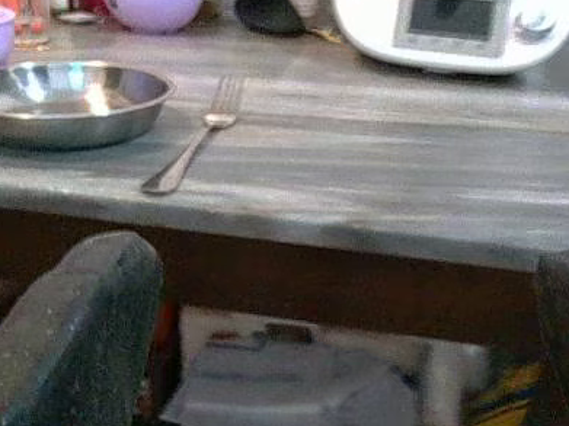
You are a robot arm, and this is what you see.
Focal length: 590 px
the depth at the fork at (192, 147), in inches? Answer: 16.3 inches.
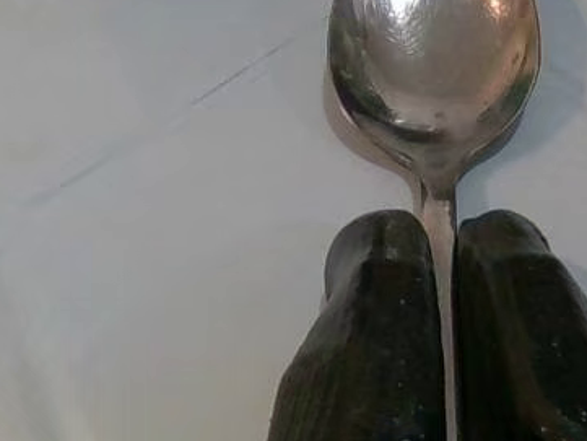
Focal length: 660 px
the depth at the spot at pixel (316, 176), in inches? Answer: 4.8 inches.
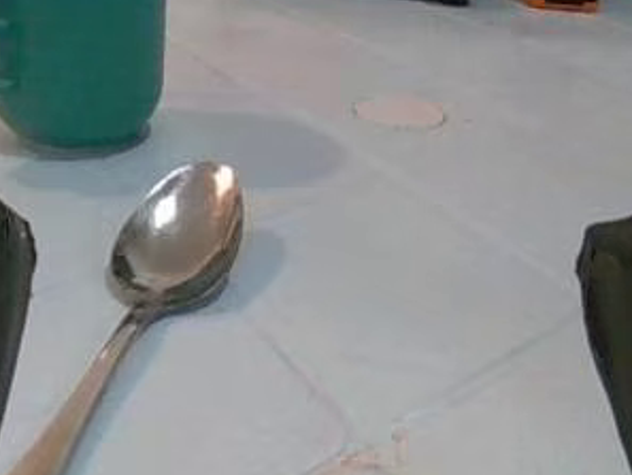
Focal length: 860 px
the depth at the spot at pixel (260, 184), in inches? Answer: 13.5 inches.
